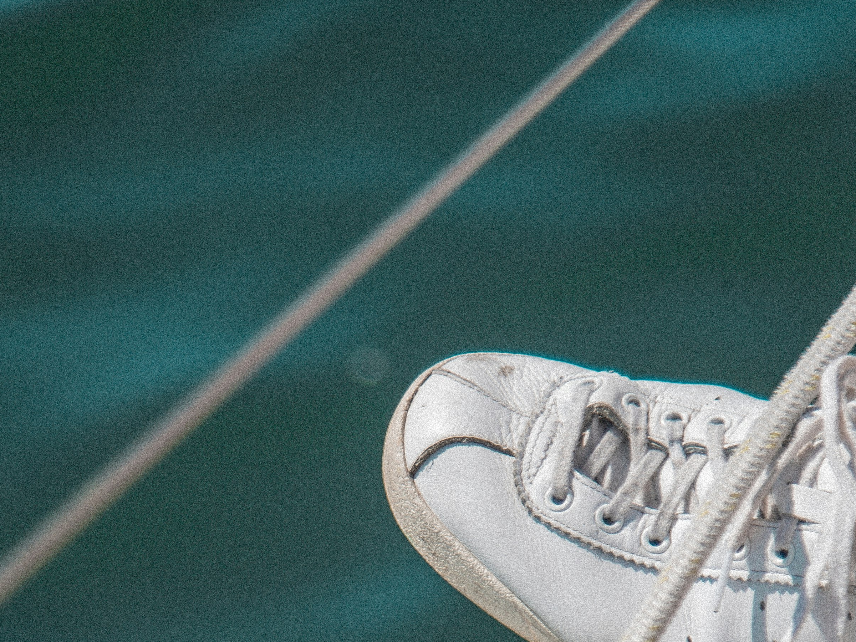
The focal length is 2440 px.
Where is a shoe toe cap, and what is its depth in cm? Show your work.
Pixel: (475, 402)
Endpoints: (403, 431), (572, 366)
Apparent size = sqrt((572 - 403)**2 + (431 - 366)**2) = 181 px
True size ~ 5.3 cm
Depth = focal length * true size / apparent size = 2440 * 5.3 / 181 = 71.4 cm
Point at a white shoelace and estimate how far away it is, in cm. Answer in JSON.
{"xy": [785, 495], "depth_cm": 68.4}
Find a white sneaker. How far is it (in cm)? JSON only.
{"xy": [783, 587], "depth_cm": 67.9}
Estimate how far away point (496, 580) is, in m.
0.70
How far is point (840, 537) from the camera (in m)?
0.66
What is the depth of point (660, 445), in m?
0.71
